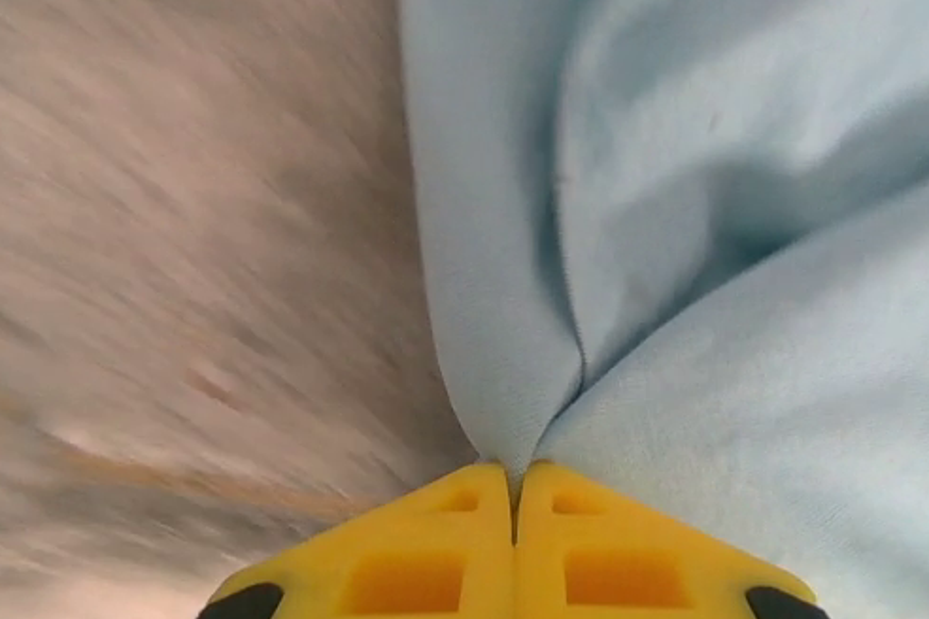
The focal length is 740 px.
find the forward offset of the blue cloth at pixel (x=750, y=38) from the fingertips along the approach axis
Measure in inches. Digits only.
2.8
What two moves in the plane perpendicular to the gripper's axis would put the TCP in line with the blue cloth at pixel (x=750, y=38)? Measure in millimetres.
44 to the right, then 45 up
